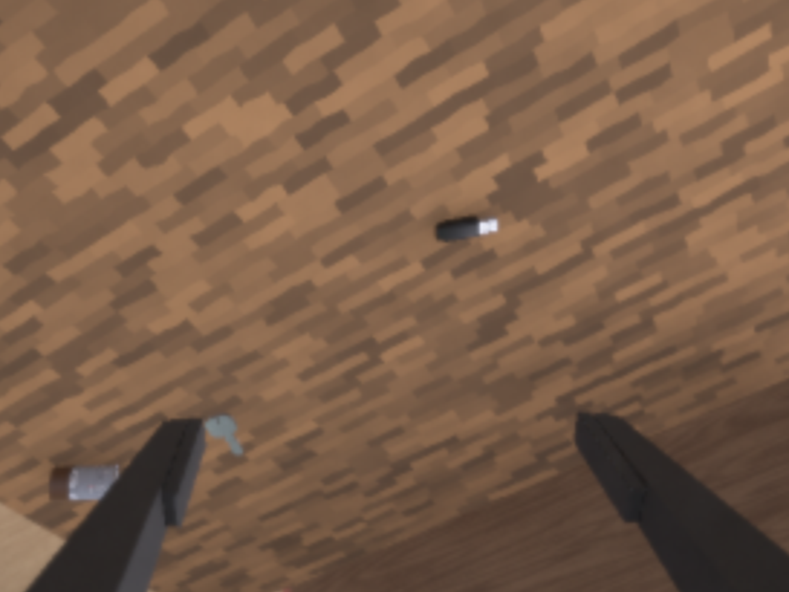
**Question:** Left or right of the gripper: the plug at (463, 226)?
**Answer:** Right

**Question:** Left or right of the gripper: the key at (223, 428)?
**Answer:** Left

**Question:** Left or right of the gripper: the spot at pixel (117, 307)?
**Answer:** Left

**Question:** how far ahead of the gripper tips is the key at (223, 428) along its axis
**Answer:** 34 cm

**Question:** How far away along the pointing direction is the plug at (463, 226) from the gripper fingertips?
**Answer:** 30 cm

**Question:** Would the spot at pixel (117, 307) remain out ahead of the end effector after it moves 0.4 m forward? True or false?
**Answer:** False

